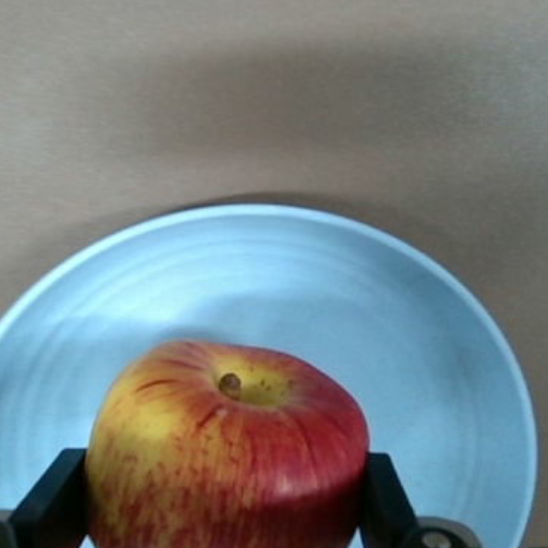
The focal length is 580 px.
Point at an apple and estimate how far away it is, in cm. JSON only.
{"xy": [228, 473], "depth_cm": 12.5}
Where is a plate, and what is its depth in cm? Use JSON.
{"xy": [272, 263], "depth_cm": 18.8}
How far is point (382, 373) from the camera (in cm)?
20.5
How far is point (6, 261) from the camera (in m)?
0.19
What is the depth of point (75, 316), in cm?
18.7
